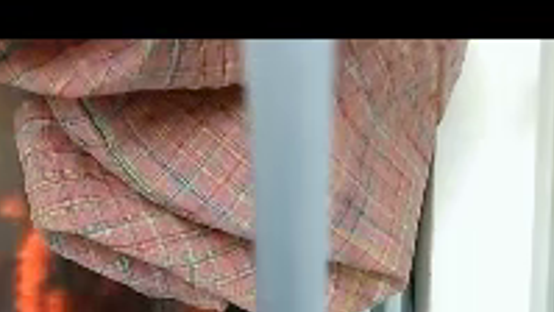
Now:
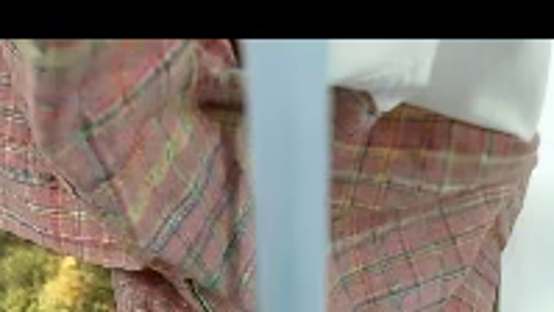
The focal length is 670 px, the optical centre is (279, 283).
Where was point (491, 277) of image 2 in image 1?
[426, 153]
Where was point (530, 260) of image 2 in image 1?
[467, 135]
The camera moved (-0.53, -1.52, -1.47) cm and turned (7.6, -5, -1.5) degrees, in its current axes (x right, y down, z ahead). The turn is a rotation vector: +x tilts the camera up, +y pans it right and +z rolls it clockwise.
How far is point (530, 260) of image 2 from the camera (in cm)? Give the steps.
Same point in image 1: (467, 135)
Lens distortion: small
Corrected for the turn = (467, 135) rotated by (-7.6, 5, 1.5) degrees = (530, 229)
Parallax in y = 229 - 260 = -31 px
Pixels from centre = 229 - 283 = -54 px
Depth = (focal length * move down - pixels from centre * move ahead) / parallax = (670 * (-1.52) - (-54) * (-1.47)) / (-31) = (-1018.4 - 79.38) / (-31) = -1097.78 / (-31) = 35.4 cm
